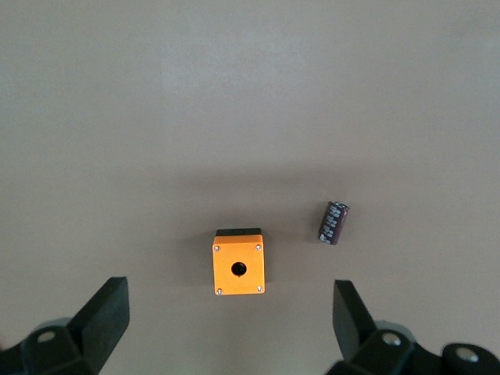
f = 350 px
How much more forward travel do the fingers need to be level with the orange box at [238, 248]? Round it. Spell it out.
thirteen inches

